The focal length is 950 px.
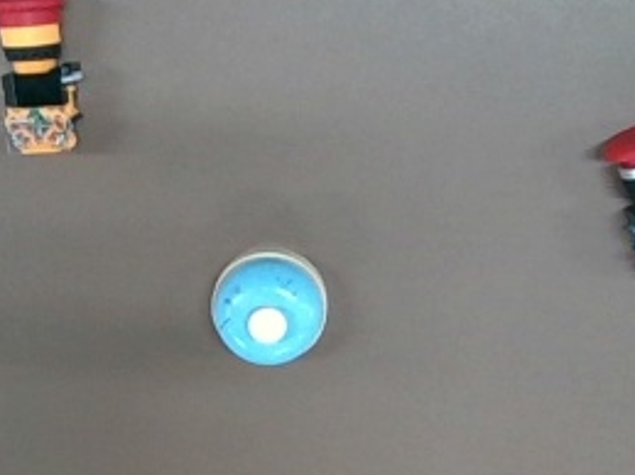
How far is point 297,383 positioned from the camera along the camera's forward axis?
0.539 m

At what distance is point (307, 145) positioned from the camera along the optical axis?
1.678 feet

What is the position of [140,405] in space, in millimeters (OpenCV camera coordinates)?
(-103, 98, 545)

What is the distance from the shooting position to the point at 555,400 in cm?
53.8

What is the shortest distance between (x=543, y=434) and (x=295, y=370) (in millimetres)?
148

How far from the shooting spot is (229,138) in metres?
0.511

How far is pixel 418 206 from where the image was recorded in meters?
0.517

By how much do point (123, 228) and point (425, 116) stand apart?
0.172 m

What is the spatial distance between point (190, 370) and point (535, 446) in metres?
0.205

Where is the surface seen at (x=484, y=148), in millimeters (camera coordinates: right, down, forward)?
(87, -45, 509)

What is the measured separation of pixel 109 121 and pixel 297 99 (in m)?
0.100

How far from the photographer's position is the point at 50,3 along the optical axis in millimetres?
476

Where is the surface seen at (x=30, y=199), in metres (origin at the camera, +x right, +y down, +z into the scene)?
(-0.156, -0.020, 0.521)

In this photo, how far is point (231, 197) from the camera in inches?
20.40

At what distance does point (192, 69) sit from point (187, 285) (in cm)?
11.5

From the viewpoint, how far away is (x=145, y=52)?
0.503 metres

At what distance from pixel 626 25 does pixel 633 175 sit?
2.93 inches

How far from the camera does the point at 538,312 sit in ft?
1.730
